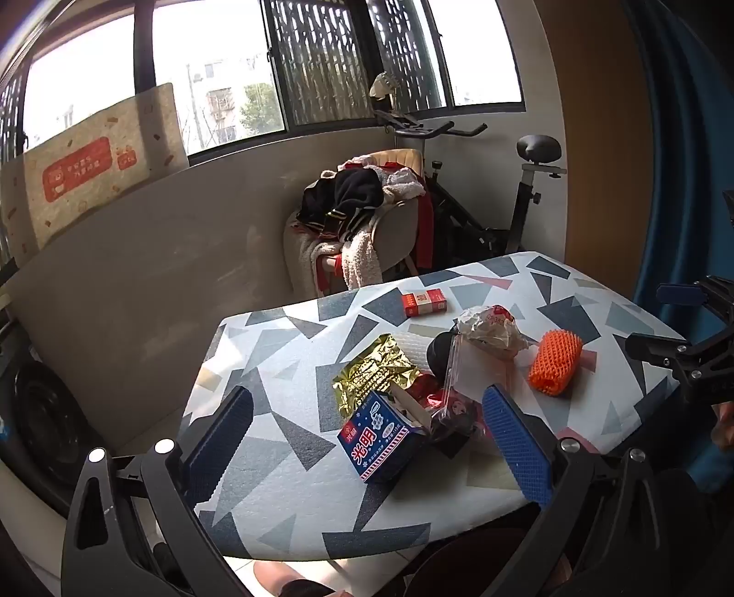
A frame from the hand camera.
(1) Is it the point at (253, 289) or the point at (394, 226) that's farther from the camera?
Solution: the point at (253, 289)
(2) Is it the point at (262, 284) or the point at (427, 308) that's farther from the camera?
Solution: the point at (262, 284)
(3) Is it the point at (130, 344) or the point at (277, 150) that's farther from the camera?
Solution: the point at (277, 150)
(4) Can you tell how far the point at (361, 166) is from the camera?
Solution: approx. 1103 millimetres
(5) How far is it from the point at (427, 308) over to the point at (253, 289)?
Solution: approx. 987 millimetres
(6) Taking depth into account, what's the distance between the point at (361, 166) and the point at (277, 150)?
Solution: approx. 437 millimetres
